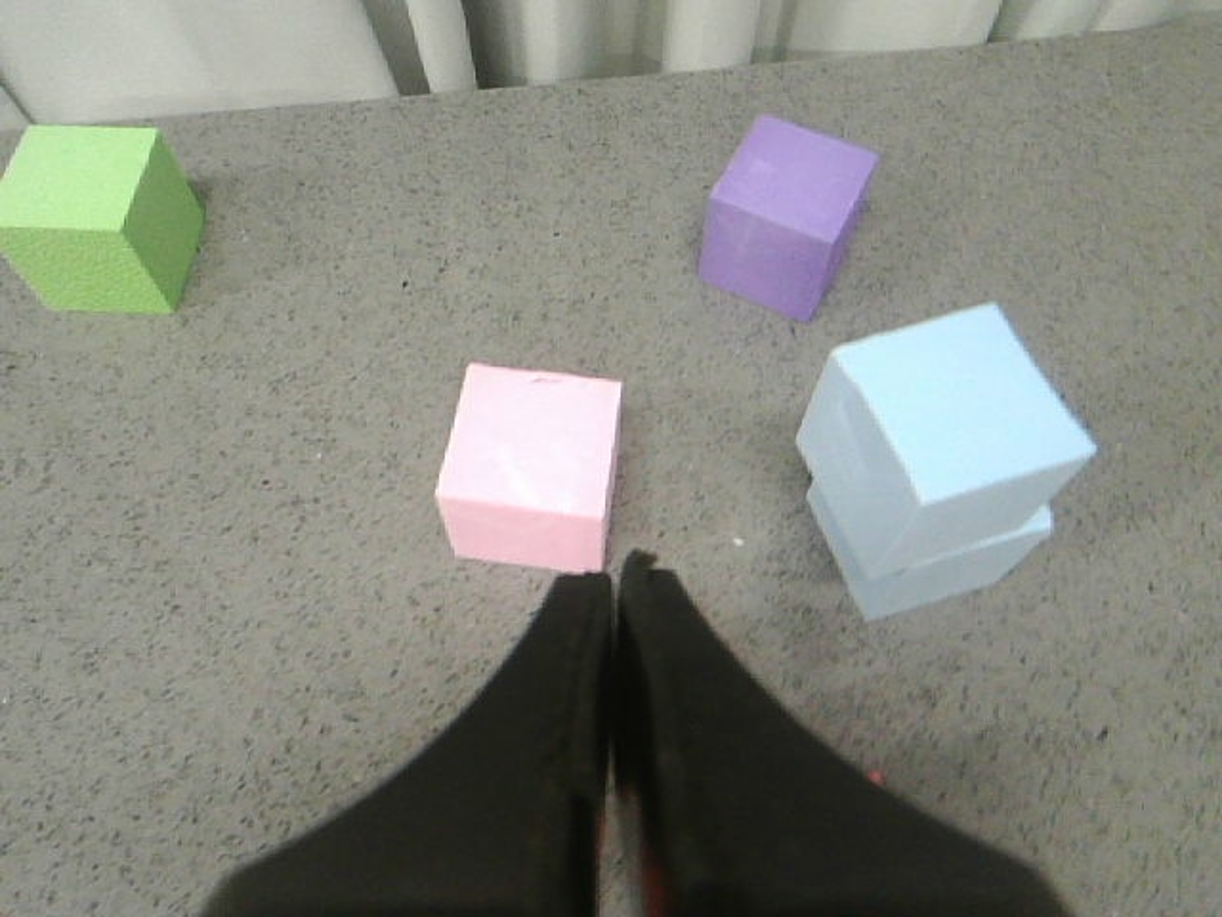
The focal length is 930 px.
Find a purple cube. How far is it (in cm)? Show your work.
Position in the image: (783, 214)
Endpoints: (749, 298), (812, 130)
Size in pixels = sqrt((812 - 749)^2 + (298 - 130)^2) = 179 px
Physical size ≈ 8.1 cm
Distance = focal length * physical size / size in pixels = 930 * 8.1 / 179 = 42.1 cm
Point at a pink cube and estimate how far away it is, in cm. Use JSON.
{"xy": [531, 467], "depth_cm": 34.3}
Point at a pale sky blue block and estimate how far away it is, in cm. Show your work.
Position in the image: (946, 425)
Endpoints: (824, 492), (1043, 376)
Size in pixels = sqrt((1043 - 824)^2 + (492 - 376)^2) = 248 px
Physical size ≈ 8.1 cm
Distance = focal length * physical size / size in pixels = 930 * 8.1 / 248 = 30.4 cm
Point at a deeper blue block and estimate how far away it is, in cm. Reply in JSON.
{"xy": [955, 564], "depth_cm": 34.3}
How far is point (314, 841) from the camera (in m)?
0.063
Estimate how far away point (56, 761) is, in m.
0.346
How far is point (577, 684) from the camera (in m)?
0.088
